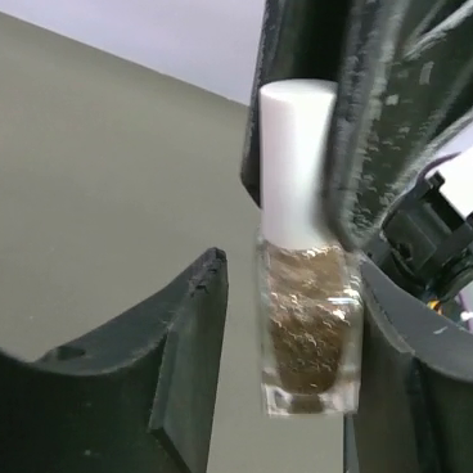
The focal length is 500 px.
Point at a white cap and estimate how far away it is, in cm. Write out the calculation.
Pixel: (294, 106)
Edges: (298, 80), (298, 249)
Size in pixels = 249 - 80 = 169 px
Real size ≈ 3.2 cm
Distance = focal length · real size / size in pixels = 500 · 3.2 / 169 = 9.5 cm
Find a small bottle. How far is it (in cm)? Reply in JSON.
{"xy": [310, 289], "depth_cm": 10.1}
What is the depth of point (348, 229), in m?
0.09
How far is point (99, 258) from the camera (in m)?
0.43
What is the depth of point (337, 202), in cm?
8.9
